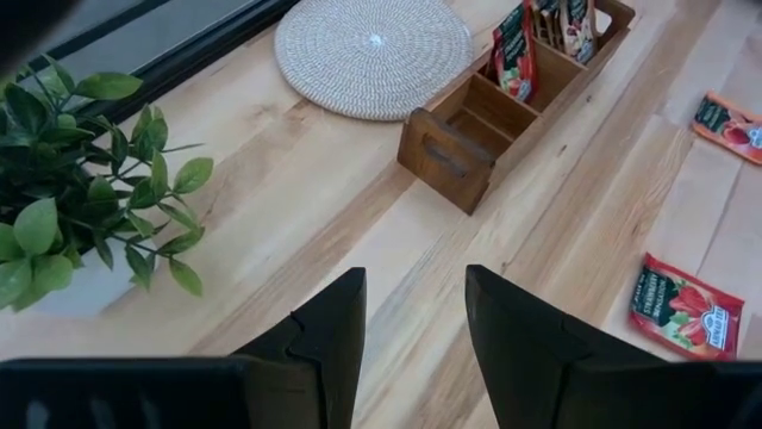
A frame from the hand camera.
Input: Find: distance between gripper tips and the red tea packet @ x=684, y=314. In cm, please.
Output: 27.5 centimeters
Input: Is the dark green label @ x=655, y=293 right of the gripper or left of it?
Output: right
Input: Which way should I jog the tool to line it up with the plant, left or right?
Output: left
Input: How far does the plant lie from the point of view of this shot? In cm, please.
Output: 19.0 centimeters
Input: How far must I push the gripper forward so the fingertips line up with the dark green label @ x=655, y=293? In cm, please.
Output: 15.3 centimeters
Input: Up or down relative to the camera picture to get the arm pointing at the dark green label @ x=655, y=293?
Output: down
